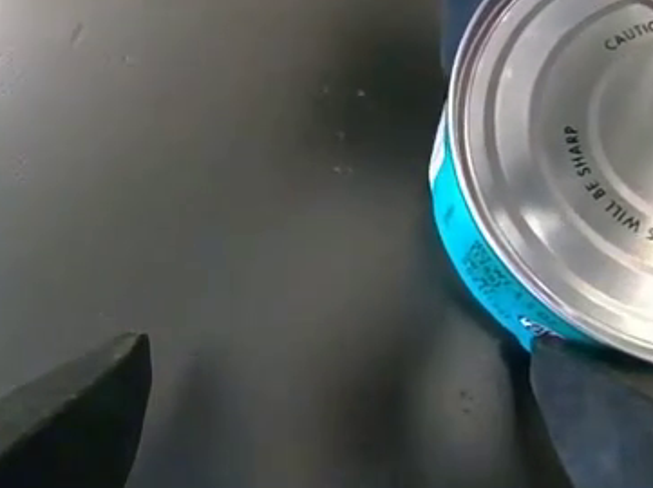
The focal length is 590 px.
> Does reaching the can at [650, 122] mean moving the hand left or right?
right
> In the robot's wrist image, does the tool tip move up or down to aim at the can at [650, 122]?
up
